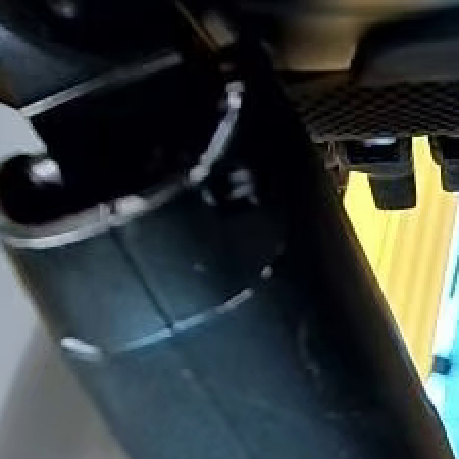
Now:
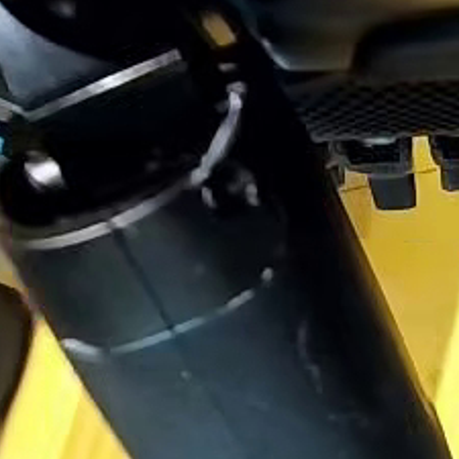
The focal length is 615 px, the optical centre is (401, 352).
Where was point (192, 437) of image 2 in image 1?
on the gripper
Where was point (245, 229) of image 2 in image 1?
on the gripper
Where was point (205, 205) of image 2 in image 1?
on the gripper
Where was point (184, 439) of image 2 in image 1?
on the gripper
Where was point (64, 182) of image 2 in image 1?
on the gripper
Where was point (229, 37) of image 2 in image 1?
on the gripper
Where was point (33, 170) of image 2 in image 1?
on the gripper
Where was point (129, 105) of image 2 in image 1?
on the gripper
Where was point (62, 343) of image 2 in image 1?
on the gripper
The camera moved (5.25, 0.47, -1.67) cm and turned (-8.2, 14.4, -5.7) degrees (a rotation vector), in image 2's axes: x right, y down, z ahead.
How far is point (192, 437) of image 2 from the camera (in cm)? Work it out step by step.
Same point in image 1: it moves with the camera, so can't triangulate
Depth ≈ 5.8 cm
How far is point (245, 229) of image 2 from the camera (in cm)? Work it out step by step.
Same point in image 1: it moves with the camera, so can't triangulate
Depth ≈ 5.3 cm
